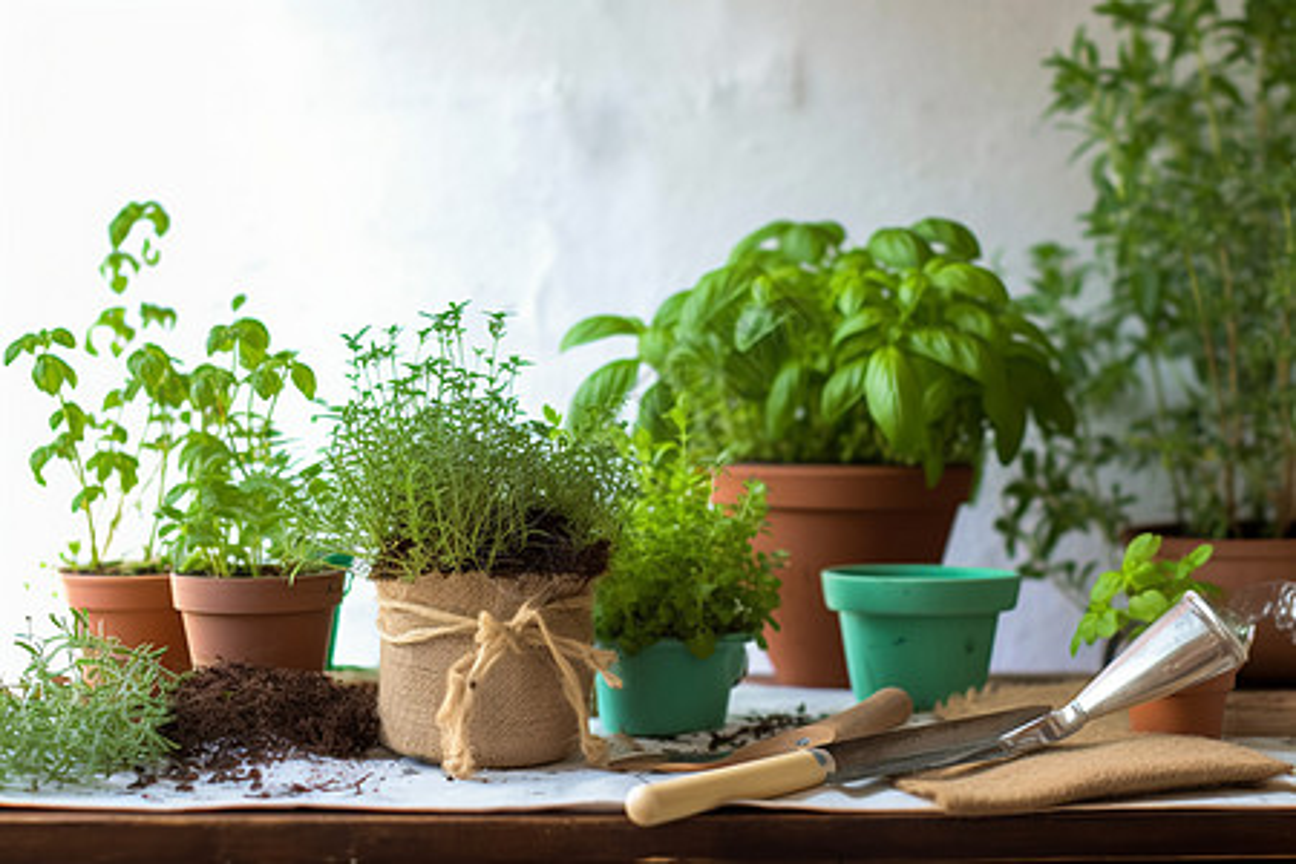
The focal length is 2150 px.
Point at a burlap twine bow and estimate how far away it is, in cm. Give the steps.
Location: (491, 655)
Edge pixels: (378, 632), (617, 686)
Apparent size = √((617 − 378)² + (686 − 632)²) = 245 px
Physical size ≈ 12.2 cm
Depth = focal length × physical size / apparent size = 2150 × 12.2 / 245 = 107.1 cm
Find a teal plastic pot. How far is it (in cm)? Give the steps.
Location: (917, 626)
Edge pixels: (842, 626), (997, 623)
Apparent size = √((997 − 842)² + (626 − 623)²) = 155 px
Physical size ≈ 9.2 cm
Depth = focal length × physical size / apparent size = 2150 × 9.2 / 155 = 127.6 cm
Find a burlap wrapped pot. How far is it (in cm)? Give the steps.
Location: (488, 669)
Edge pixels: (381, 660), (606, 669)
Apparent size = √((606 − 381)² + (669 − 660)²) = 225 px
Physical size ≈ 11.4 cm
Depth = focal length × physical size / apparent size = 2150 × 11.4 / 225 = 108.9 cm
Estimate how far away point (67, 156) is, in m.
1.745
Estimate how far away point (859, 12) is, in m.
1.808
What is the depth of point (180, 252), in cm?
175.5
